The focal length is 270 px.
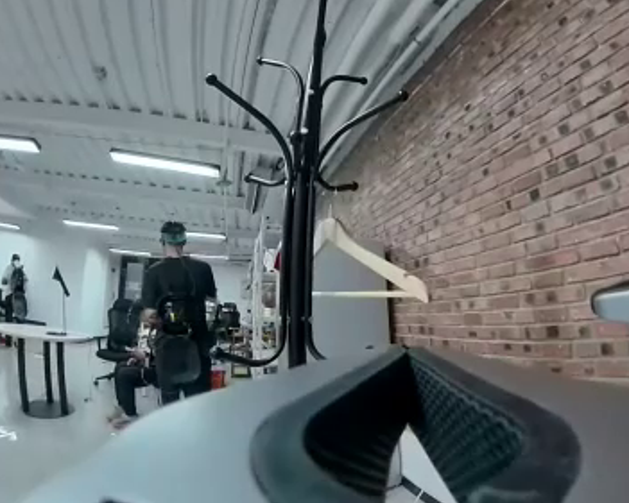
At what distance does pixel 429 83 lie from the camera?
1320 millimetres

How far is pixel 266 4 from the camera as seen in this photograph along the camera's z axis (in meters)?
1.43

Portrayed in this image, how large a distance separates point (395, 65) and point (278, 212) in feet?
8.80

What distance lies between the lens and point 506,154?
804 mm

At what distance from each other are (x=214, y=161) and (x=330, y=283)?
2774mm

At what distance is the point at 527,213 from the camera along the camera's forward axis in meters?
0.72

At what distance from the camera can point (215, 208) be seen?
13.131 feet

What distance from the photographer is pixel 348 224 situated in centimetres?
236.5

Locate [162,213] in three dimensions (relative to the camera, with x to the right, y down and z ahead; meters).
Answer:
(-2.271, -0.503, 4.020)

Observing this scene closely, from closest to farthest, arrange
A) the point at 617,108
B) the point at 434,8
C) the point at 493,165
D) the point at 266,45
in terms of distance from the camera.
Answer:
1. the point at 617,108
2. the point at 493,165
3. the point at 434,8
4. the point at 266,45

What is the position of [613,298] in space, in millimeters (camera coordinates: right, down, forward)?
(217, 45, 122)

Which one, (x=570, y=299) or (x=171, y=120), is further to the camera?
(x=171, y=120)

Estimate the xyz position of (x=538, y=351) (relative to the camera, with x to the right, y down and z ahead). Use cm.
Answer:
(69.7, 36.1, 66.2)

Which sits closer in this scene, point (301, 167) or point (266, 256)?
point (301, 167)

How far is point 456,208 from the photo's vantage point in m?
1.08

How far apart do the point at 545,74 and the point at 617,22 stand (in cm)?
32.3

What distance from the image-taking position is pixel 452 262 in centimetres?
109.7

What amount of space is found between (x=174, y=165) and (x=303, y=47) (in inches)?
73.30

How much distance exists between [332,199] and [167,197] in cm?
241.9

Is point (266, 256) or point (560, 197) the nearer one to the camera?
point (560, 197)

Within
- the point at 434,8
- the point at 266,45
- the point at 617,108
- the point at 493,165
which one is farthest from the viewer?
the point at 266,45

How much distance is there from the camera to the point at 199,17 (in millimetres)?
1536

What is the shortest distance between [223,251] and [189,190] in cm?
98.4
